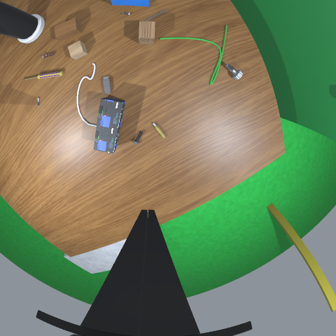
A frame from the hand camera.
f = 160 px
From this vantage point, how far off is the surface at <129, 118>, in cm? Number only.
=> 36.6
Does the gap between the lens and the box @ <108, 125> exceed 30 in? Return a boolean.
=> False
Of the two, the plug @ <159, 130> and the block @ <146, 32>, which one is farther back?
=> plug
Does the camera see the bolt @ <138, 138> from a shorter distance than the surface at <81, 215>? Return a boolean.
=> True
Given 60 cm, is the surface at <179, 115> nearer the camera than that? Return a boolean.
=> True
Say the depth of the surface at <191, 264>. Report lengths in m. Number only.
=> 2.108
